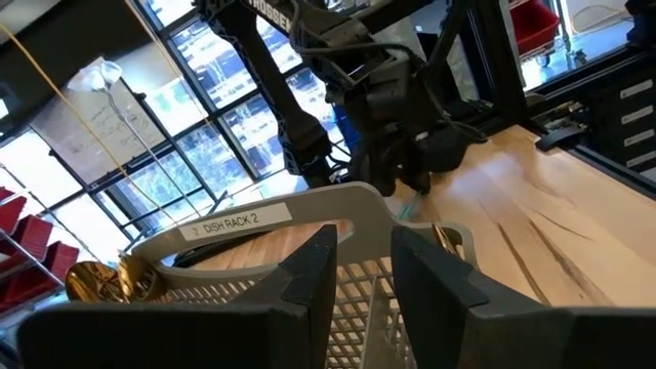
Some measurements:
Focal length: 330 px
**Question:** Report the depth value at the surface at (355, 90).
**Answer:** roughly 1.3 ft

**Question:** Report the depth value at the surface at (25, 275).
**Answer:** roughly 9.9 ft

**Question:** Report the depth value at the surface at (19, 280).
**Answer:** roughly 9.9 ft

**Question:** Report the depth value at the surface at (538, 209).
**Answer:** roughly 1.3 ft

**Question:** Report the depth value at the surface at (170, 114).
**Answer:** roughly 10.5 ft

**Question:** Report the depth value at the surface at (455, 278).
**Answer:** roughly 0.2 ft

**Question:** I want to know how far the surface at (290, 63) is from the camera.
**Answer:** roughly 10.2 ft

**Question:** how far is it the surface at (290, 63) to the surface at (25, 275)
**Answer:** roughly 10.2 ft

